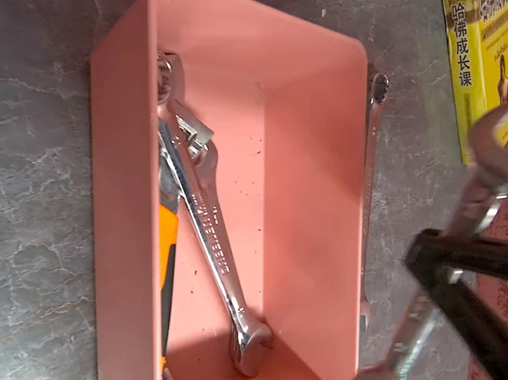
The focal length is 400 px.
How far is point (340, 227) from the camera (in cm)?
27.0
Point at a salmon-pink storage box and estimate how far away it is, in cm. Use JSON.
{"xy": [276, 74], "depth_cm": 29.1}
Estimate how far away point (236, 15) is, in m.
0.19
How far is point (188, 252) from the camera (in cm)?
27.2
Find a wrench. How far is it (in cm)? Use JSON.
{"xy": [190, 153], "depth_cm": 25.1}
